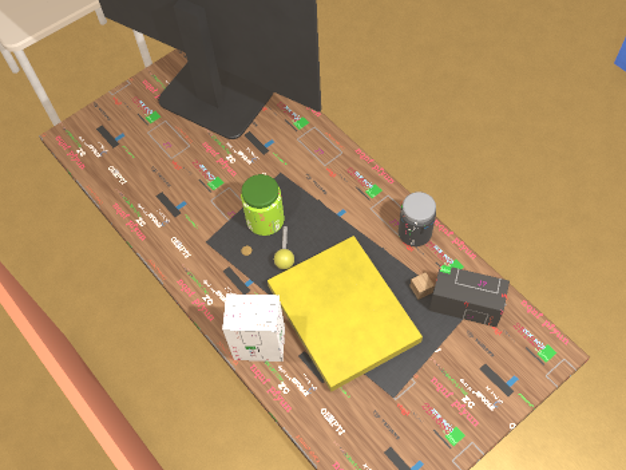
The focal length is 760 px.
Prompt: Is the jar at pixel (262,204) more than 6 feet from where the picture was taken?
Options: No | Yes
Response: No

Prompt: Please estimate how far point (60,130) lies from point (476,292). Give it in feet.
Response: 3 feet

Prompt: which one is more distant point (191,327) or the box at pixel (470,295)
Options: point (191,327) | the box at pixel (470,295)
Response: point (191,327)

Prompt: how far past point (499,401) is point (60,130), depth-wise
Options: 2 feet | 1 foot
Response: 1 foot

